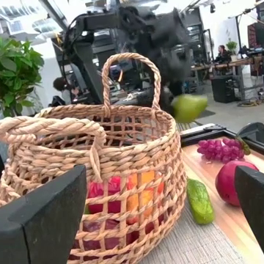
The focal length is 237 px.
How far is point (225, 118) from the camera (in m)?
4.109
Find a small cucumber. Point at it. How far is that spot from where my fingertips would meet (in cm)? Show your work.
Where the fingertips would meet: pixel (166, 173), depth ~ 10.9 cm
Small cucumber: pixel (199, 199), depth ~ 40.6 cm
Ahead = object depth - fingertip depth = 40.6 - 10.9 = 29.7 cm
Right of the fingertips ~ 8.7 cm
Down from the fingertips ~ 9.6 cm
Total distance = sqrt(ahead**2 + right**2 + down**2) = sqrt(29.7**2 + 8.7**2 + 9.6**2) = 32.4 cm
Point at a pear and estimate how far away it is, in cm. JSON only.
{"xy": [189, 108], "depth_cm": 55.4}
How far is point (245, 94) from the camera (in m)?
4.885
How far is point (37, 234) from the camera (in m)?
0.065
